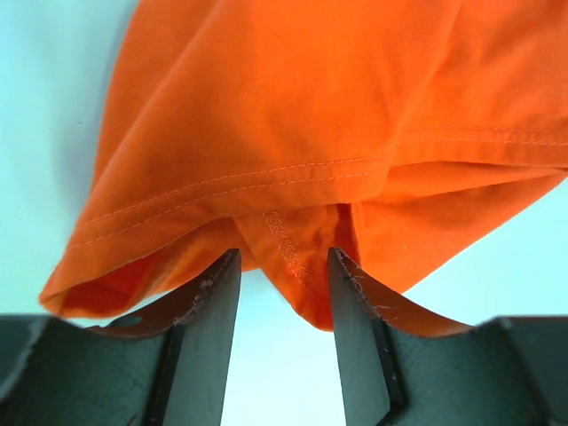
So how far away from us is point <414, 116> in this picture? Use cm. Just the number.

16.0

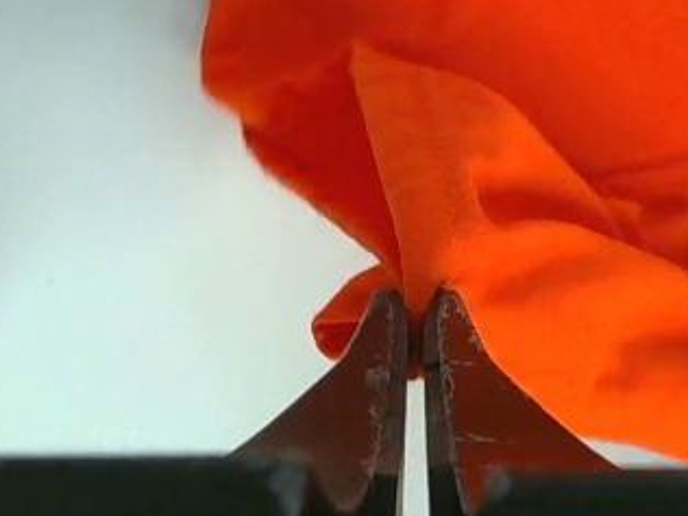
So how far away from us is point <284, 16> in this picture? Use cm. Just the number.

25.0

